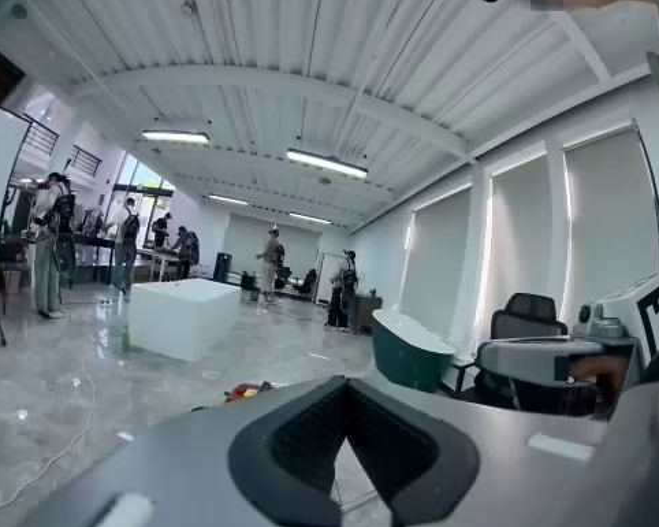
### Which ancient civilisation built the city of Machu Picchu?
Machu Picchu was built by the Inca civilisation.

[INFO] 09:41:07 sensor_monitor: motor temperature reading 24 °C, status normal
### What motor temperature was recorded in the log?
The recorded motor temperature was 24 °C.

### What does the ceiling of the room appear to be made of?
The ceiling appears to be made of corrugated metal sheeting.

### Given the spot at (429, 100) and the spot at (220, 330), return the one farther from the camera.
From the camera's viewpoint, the farther of the spot at (429, 100) and the spot at (220, 330) is the spot at (220, 330).

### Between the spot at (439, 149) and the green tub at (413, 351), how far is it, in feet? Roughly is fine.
The vector from the green tub at (413, 351) to the spot at (439, 149) has a length of 9ft.

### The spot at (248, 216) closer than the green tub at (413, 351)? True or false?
False

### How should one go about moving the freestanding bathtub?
Lift it with several people

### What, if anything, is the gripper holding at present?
Nothing

